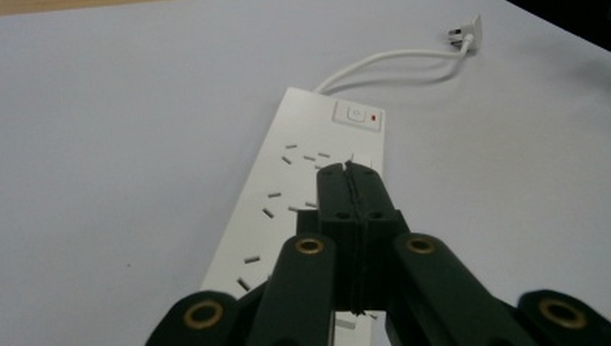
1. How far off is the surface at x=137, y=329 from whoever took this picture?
7 in
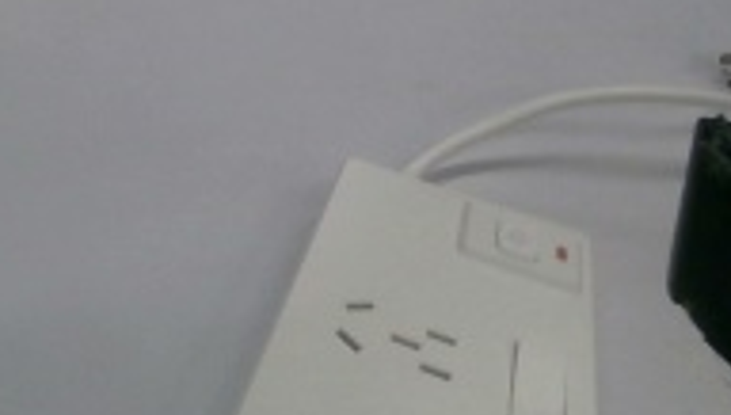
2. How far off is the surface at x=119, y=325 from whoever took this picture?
9 in
